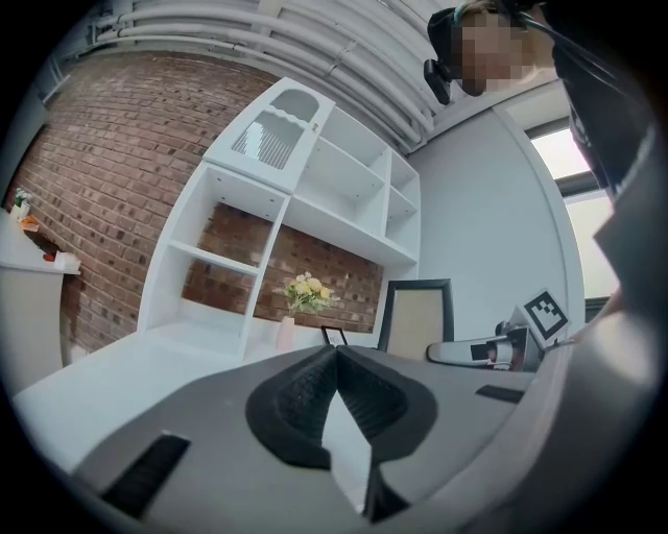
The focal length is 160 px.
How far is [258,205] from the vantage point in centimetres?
51.4

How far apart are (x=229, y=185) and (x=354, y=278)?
76.8 centimetres

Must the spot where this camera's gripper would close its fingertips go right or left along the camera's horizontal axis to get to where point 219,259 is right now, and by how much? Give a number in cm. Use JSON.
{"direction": "left", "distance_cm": 28.6}

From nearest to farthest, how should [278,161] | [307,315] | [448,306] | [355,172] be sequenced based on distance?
[448,306] < [278,161] < [355,172] < [307,315]

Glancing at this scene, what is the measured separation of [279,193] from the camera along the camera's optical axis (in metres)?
0.434

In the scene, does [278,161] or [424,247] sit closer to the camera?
[278,161]

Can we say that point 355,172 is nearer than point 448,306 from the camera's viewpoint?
No

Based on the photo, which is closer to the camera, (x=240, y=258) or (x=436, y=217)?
(x=240, y=258)

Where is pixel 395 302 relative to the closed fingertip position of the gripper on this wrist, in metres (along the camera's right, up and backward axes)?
(0.102, -0.013, -0.151)

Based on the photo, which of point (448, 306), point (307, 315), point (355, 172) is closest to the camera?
point (448, 306)

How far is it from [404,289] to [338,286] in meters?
0.617

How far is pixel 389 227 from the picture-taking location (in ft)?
3.203

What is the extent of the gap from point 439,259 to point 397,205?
47.6 cm

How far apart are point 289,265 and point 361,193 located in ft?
1.767

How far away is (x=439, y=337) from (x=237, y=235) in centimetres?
75.6

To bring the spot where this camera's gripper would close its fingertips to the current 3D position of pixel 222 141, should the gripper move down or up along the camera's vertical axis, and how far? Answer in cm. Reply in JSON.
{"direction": "up", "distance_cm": 42.6}

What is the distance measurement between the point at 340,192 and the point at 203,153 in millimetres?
754

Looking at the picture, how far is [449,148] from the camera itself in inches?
40.70

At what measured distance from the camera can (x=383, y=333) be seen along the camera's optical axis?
0.238m

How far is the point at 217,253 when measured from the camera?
22.75 inches

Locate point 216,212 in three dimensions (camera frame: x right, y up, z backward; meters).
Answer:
(-0.508, 0.234, -0.583)

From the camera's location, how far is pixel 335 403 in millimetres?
273

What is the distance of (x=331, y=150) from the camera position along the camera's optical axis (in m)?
0.579

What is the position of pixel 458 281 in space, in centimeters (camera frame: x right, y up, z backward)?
(75.7, -9.5, -79.4)

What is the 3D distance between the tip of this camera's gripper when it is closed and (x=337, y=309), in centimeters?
76.9

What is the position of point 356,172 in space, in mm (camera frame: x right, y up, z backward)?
(113, 435, -671)

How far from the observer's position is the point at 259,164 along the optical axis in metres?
0.395
